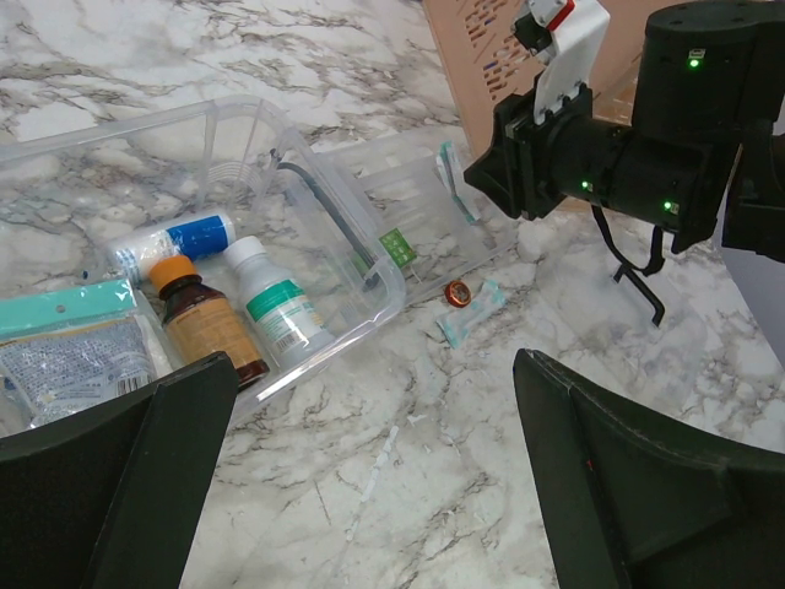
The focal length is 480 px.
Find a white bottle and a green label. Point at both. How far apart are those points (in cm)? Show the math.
White bottle: pixel (290, 328), depth ~ 32.6 cm
Green label: pixel (285, 291), depth ~ 33.3 cm
Offset across the image ~ 2.6 cm
Depth offset = 33.3 - 32.6 = 0.7 cm
Total distance = sqrt(offset across the image**2 + depth offset**2) = sqrt(2.6**2 + 0.7**2) = 2.7 cm
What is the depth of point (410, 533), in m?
0.352
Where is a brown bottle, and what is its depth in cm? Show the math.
Location: (202, 325)
Edge pixels: (174, 342), (230, 307)
Size in pixels = sqrt((230 - 174)**2 + (342 - 307)**2) = 66 px
True size ~ 4.0 cm
Depth = focal length * true size / size in pixels = 480 * 4.0 / 66 = 29.1 cm
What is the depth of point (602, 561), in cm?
8.8
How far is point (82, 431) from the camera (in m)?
0.084
